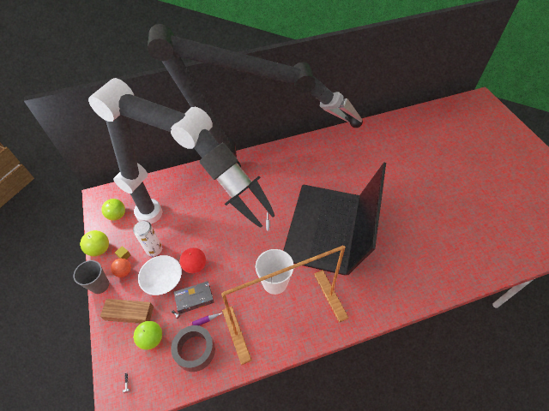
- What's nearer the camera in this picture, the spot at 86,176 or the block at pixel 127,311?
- the block at pixel 127,311
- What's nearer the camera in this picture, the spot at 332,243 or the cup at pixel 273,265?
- the cup at pixel 273,265
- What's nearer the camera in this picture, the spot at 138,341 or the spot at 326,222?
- the spot at 138,341
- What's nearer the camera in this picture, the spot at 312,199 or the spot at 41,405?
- the spot at 312,199
